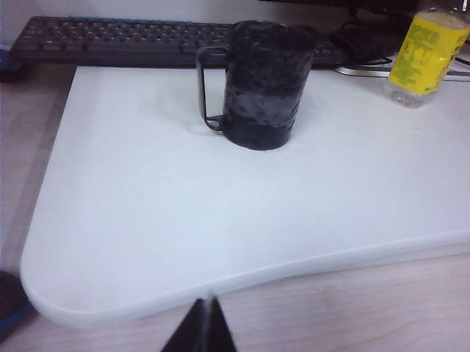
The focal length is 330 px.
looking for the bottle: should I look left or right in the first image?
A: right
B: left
A

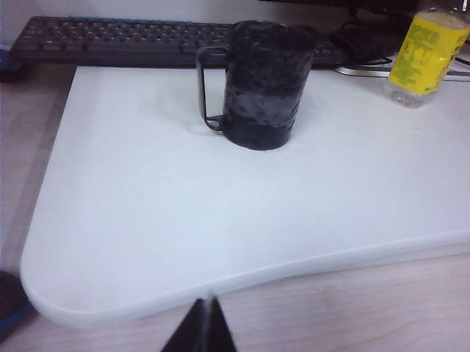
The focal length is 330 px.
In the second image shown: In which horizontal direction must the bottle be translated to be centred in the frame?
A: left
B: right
A

